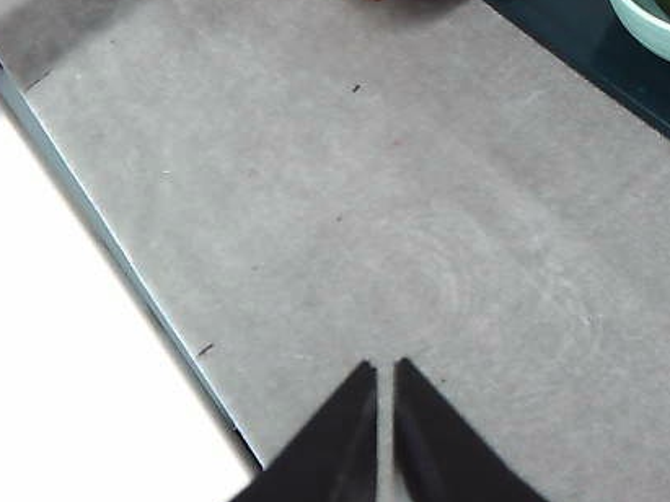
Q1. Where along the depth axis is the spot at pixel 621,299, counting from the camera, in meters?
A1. 0.315 meters

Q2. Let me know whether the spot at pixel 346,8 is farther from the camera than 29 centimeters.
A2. yes

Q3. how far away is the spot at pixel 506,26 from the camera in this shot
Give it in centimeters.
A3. 38.3 centimeters

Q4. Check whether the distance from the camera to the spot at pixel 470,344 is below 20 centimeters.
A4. no

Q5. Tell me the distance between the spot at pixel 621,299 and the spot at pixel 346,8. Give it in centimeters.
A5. 22.6 centimeters

